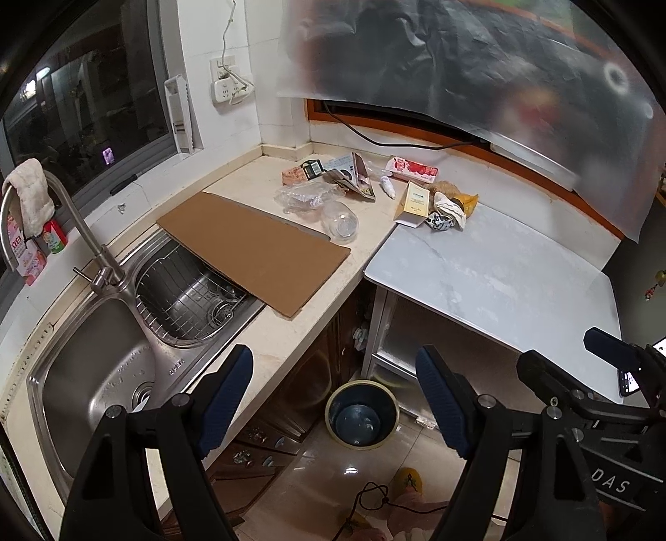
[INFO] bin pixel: (361, 413)
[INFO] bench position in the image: (287, 333)
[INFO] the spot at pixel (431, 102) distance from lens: 0.43 metres
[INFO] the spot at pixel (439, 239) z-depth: 0.47 metres
